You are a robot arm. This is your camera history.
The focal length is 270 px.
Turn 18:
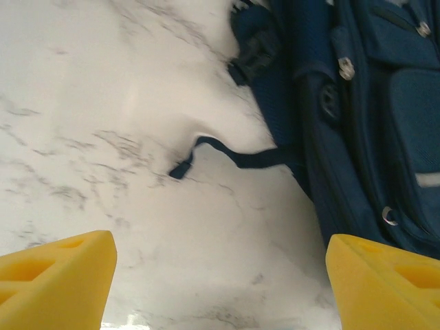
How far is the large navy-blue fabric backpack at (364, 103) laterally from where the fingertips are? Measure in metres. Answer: Right: 0.119 m
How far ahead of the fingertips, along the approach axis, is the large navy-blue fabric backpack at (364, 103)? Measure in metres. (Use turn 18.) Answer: Roughly 0.159 m
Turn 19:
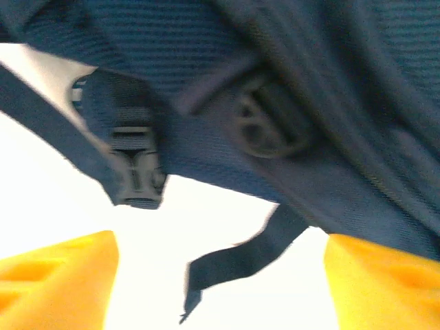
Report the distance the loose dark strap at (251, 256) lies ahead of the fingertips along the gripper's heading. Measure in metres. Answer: Roughly 0.064 m
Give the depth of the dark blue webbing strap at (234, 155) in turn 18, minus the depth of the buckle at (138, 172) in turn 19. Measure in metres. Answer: 0.111 m
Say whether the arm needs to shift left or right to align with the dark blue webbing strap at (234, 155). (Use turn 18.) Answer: Right
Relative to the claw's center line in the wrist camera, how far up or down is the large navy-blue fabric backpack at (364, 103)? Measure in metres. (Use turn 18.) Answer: Up: 0.019 m
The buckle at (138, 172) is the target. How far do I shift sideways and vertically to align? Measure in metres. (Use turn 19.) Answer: Left: 0.045 m / up: 0.005 m
